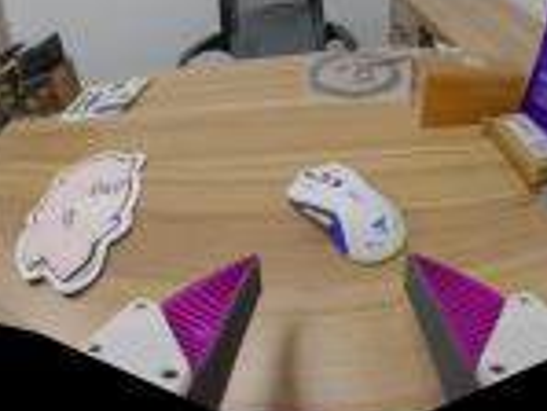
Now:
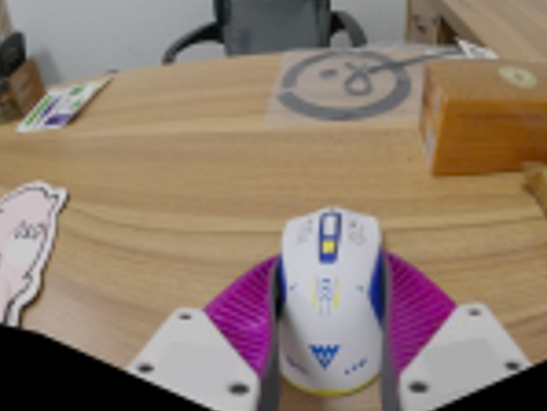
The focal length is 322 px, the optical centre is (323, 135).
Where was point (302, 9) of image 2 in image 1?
[301, 21]
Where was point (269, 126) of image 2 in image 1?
[306, 102]
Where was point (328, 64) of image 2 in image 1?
[340, 61]
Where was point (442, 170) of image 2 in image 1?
[427, 123]
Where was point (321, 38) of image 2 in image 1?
[318, 45]
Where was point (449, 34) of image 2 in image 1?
[428, 39]
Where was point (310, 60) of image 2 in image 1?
[325, 59]
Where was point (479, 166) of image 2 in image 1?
[450, 119]
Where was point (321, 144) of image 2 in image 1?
[345, 112]
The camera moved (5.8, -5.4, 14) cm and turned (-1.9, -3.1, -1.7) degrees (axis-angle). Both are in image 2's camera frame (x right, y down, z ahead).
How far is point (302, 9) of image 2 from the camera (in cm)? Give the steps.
Same point in image 1: (301, 21)
Lens distortion: too large to triangulate
Depth by eye ≈ 93.9 cm
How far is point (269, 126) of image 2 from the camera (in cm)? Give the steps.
Same point in image 1: (306, 102)
Lens distortion: small
With the camera's turn undone = (306, 102) rotated by (1.9, 3.1, 1.7) degrees = (325, 91)
Disparity in x = 325 − 269 = 56 px
Pixels from centre = 325 − 323 = 2 px
Depth = (focal length × move right − pixels from centre × move ahead) ÷ disparity = (322 × 5.8 − 2 × 14) ÷ 56 = (1867.6 − 28) ÷ 56 = 1839.6 ÷ 56 = 32.9 cm
